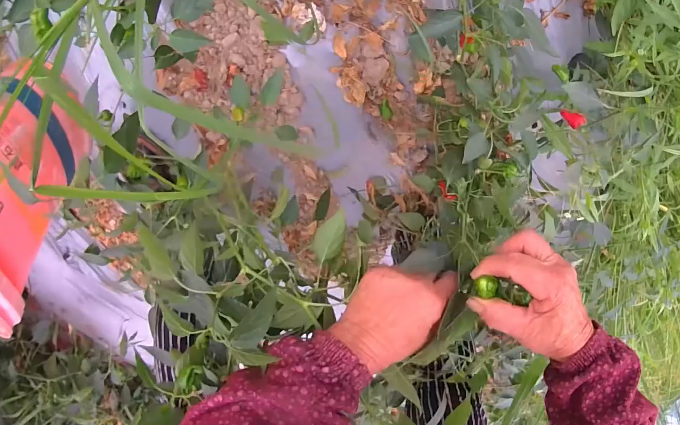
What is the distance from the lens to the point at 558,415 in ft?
0.851

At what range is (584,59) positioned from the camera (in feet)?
1.442

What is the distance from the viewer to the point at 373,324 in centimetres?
29.8

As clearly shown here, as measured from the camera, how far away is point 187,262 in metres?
0.326

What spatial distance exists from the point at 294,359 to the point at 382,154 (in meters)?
0.436

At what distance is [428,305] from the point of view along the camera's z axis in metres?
0.295

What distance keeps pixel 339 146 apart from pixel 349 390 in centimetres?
43.5

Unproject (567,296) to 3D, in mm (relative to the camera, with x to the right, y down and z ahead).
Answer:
(174, 66, 240)

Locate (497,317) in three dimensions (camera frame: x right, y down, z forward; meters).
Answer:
(0.123, 0.084, 0.262)

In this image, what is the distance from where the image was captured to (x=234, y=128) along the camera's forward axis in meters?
0.563

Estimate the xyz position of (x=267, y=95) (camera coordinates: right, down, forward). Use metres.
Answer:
(-0.115, -0.177, 0.535)

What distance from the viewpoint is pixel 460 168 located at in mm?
374

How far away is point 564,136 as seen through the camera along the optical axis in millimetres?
422

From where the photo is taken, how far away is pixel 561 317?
0.241 m

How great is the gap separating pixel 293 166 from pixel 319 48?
0.696 feet
